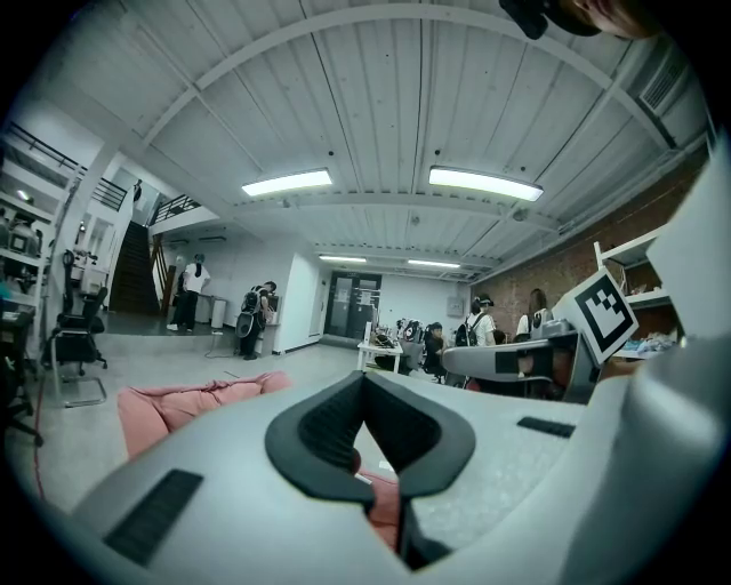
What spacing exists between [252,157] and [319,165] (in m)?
0.81

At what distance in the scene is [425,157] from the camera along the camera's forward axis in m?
1.54

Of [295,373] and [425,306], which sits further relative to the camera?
[425,306]

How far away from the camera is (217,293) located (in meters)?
3.65

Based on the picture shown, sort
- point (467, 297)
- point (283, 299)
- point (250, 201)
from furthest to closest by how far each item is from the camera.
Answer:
point (467, 297) → point (283, 299) → point (250, 201)

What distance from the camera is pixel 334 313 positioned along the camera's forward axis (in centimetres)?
526.2

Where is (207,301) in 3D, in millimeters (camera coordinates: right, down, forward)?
(-3877, 293, 3426)

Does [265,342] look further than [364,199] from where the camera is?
Yes

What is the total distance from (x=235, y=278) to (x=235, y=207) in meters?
1.79

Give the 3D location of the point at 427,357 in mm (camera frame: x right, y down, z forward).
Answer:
(1039, 1094, 2580)

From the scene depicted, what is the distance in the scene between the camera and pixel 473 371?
12.6 centimetres

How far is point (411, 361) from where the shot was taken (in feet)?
7.93

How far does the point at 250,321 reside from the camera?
9.083 ft

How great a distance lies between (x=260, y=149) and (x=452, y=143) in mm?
2092

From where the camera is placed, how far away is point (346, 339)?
200.96 inches

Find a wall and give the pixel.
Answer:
(537, 269)

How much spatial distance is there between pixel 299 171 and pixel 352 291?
12.820 feet

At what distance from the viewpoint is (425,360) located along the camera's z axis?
2.60 metres
